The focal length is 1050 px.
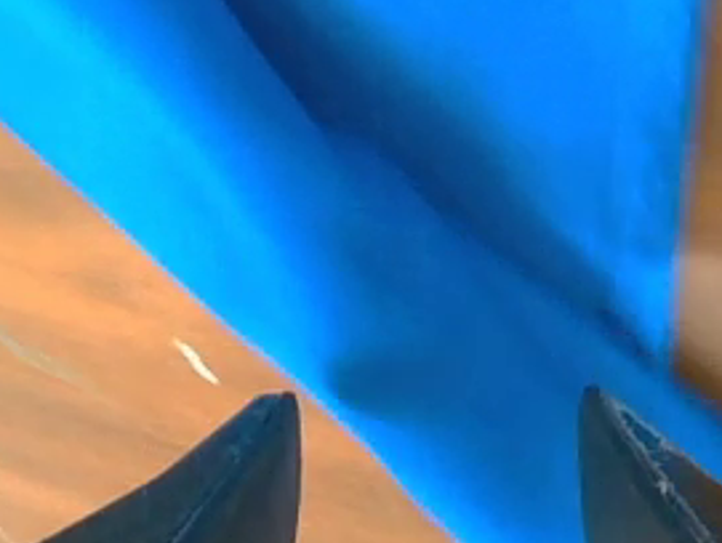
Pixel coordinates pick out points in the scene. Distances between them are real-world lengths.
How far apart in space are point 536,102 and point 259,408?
2.60 inches

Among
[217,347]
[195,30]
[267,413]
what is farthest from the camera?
[217,347]

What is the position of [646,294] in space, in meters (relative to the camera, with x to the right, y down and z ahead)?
(0.049, 0.004, 0.176)

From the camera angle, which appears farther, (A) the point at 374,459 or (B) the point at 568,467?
(A) the point at 374,459

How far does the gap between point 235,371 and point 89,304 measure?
0.035 metres

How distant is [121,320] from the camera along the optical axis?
230mm

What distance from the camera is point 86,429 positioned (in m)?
0.257

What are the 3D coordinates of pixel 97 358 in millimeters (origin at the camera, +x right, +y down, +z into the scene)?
(-59, 20, 241)

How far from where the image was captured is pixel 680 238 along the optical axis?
0.169 m

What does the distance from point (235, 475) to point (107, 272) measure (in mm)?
122

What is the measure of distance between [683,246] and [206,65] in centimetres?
8.1

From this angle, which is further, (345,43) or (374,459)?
(374,459)

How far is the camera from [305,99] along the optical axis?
178mm

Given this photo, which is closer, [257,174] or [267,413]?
[267,413]

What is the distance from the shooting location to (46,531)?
0.292 m

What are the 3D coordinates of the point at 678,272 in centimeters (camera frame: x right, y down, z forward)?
(5.3, 0.0, 17.3)

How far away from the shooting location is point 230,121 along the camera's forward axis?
16.3 centimetres

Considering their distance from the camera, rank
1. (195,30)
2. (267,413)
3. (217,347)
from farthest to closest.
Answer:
(217,347)
(195,30)
(267,413)

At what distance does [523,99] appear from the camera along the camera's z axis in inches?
6.45

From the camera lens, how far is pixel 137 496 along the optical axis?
10.4 cm

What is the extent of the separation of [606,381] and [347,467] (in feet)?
0.242

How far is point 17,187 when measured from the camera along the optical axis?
217mm

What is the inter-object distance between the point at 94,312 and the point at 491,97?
109 millimetres
